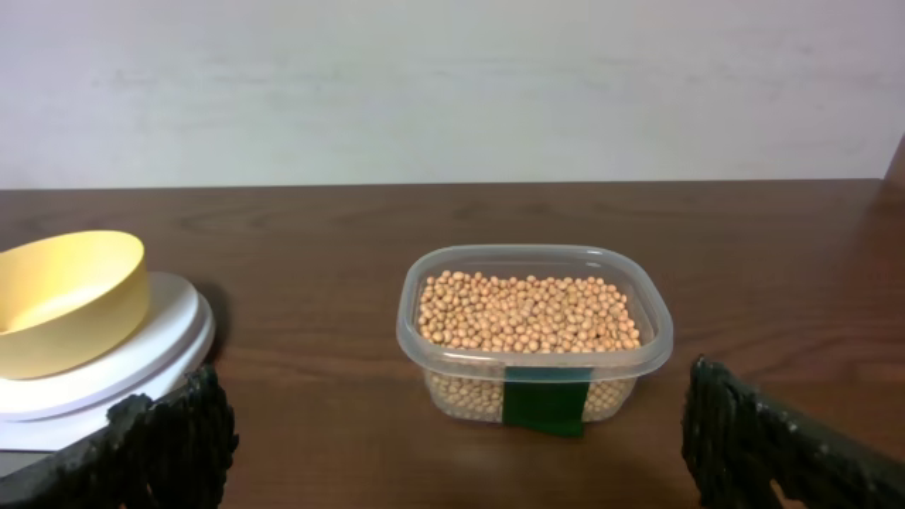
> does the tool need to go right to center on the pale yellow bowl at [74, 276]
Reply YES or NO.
NO
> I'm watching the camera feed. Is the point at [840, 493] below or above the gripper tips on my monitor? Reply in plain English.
In the photo, the point at [840, 493] is below the gripper tips.
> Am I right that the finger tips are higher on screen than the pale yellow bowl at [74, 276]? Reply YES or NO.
NO.
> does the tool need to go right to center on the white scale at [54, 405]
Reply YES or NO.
NO
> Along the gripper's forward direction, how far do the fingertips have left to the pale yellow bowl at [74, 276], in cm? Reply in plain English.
To be level with the pale yellow bowl at [74, 276], the gripper must still advance 22.2 centimeters.
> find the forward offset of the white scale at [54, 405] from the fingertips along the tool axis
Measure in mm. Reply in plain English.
Along the tool axis, the white scale at [54, 405] sits beyond the tool tip by 129 millimeters.
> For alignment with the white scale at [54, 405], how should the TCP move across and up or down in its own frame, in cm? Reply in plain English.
To center the white scale at [54, 405] on the tool axis, the gripper moves 22.9 centimeters to the left and 11.9 centimeters down.
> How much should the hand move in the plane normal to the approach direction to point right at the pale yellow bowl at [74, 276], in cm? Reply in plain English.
The sideways and vertical offset from the gripper's axis to the pale yellow bowl at [74, 276] is 27.6 centimeters to the left and 8.4 centimeters down.
